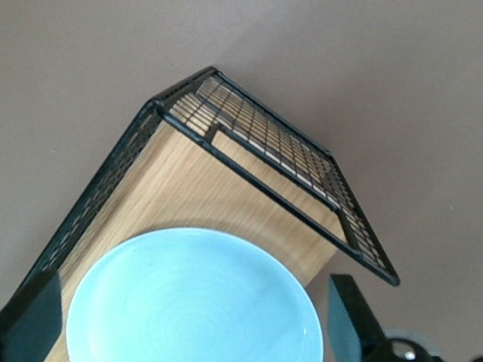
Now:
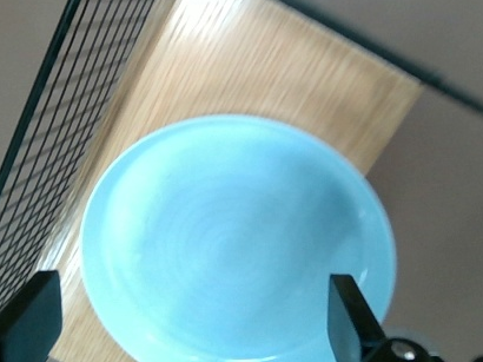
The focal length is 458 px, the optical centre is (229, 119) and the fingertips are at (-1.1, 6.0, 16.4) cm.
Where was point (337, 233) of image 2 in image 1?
[280, 326]
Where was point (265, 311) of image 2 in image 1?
out of view
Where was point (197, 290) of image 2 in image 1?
[161, 358]
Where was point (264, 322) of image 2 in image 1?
out of view
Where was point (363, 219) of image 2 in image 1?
[300, 321]
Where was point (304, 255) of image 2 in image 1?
[252, 340]
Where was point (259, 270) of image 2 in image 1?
[214, 348]
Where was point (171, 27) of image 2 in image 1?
[166, 152]
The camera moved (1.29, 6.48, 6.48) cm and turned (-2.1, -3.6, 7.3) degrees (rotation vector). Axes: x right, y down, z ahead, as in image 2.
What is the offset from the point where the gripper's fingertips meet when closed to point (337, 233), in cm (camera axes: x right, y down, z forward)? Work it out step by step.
Same point in image 1: (280, 326)
Lens distortion: small
Corrected for the turn = (280, 326) rotated by (2.1, 3.6, -7.3) degrees = (333, 298)
Shift in y = 298 − 233 = 65 px
Pixels from centre = 298 − 119 = 179 px
Depth = (focal length × move down − pixels from centre × move ahead) ÷ shift = (458 × 6.48 − 179 × 6.48) ÷ 65 = (2967.84 − 1159.92) ÷ 65 = 1807.92 ÷ 65 = 27.8 cm
Right of the camera = (x − centre x) × depth ÷ focal length = (337 − 229) × 27.8 ÷ 458 = 6.6 cm
Down from the camera = (y − centre y) × depth ÷ focal length = (233 − 119) × 27.8 ÷ 458 = 6.9 cm
Offset = (right, down, depth) − fingertips = (6.6, 6.9, 27.8) − (-1.1, 6.0, 16.4) = (7.7, 0.9, 11.4) cm
Would closing now pinch that exact spot? no
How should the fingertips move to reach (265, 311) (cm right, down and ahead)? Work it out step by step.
Same point in image 1: out of view, so can't triangulate
Depth by eye ≈ 29.1 cm
Right of the camera = (x − centre x) × depth ÷ focal length = (265 − 229) × 29.1 ÷ 458 = 2.3 cm
Down from the camera = (y − centre y) × depth ÷ focal length = (311 − 119) × 29.1 ÷ 458 = 12.2 cm
Offset = (right, down, depth) − fingertips = (2.3, 12.2, 29.1) − (-1.1, 6.0, 16.4) = (3.4, 6.2, 12.7) cm
Would closing now pinch that exact spot? no
